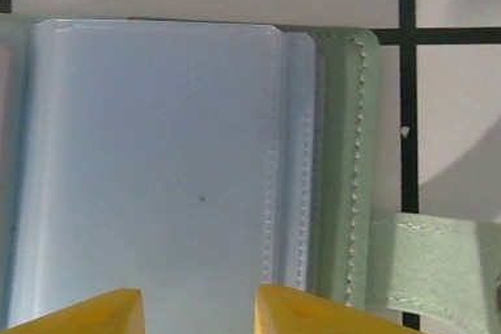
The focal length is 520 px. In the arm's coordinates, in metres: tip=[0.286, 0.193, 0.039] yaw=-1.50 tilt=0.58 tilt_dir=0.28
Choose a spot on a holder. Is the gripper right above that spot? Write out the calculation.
Holder: at (162, 172)
Going straight down, the gripper lands at: (210, 290)
Gap right in the image ≈ -0.010 m
Gap up in the image ≈ 0.026 m
Image right, in the arm's axes = (cos(yaw), sin(yaw)) = (cos(-1.50), sin(-1.50)) = (0.071, -0.997)
Image up, in the arm's axes = (-sin(yaw), cos(yaw)) = (0.997, 0.071)
Move = gap right × image right + gap up × image up = -0.010 × (0.071, -0.997) + 0.026 × (0.997, 0.071) = (0.025, 0.012) m
New position = tip + move = (0.286, 0.193) + (0.025, 0.012) = (0.311, 0.205) m
Distance to move = √(0.025² + 0.012²) = 0.028 m
Lined up (within 0.02 m)? 0.028 ≥ 0.02, so no
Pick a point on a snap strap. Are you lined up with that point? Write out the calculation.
Snap strap: at (462, 283)
Going straight down, the gripper lands at: (210, 290)
Gap right in the image ≈ 0.056 m
Gap up in the image ≈ 0.000 m
Image right, in the arm's axes = (cos(yaw), sin(yaw)) = (cos(-1.50), sin(-1.50)) = (0.071, -0.997)
Image up, in the arm's axes = (-sin(yaw), cos(yaw)) = (0.997, 0.071)
Move = gap right × image right + gap up × image up = 0.056 × (0.071, -0.997) + 0.000 × (0.997, 0.071) = (0.004, -0.056) m
New position = tip + move = (0.286, 0.193) + (0.004, -0.056) = (0.290, 0.137) m
Distance to move = √(0.004² + (-0.056)²) = 0.056 m
Lined up (within 0.02 m)? 0.056 ≥ 0.02, so no
